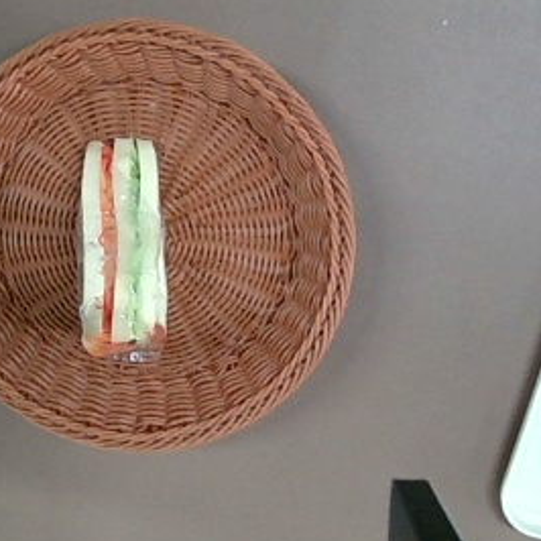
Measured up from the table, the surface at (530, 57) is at 0 inches.
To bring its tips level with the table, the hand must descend 16 inches.
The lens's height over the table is 22 inches.
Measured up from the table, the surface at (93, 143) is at 1 inch.
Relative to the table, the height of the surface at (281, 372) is 2 inches.
